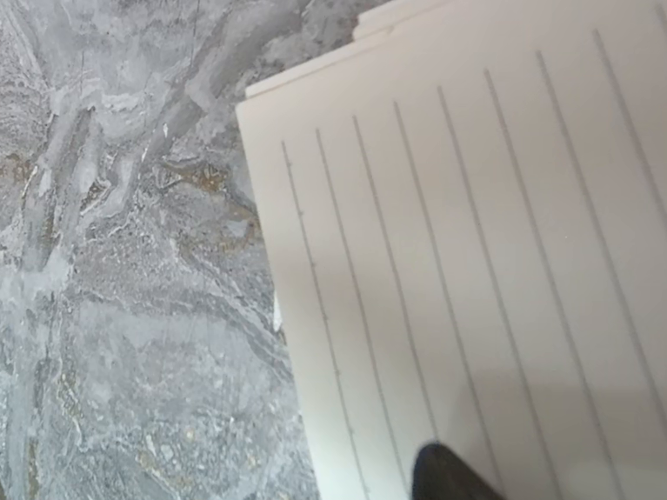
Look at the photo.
A string stretched from the spot at [369, 1] to the spot at [231, 347] would measure 10cm.
The front-to-back separation from the spot at [498, 154] back to the spot at [47, 129] is 10cm.
The depth of the spot at [589, 167] is 11cm.
From the lens, the spot at [66, 71] is about 20cm away.
The photo places the spot at [369, 1] at a depth of 15cm.
The range from the camera to the spot at [231, 347] is 18cm.
The spot at [66, 71] and the spot at [498, 154] sit about 16cm from each other.
The segment joining the spot at [105, 43] and the spot at [47, 129] has a length of 4cm.
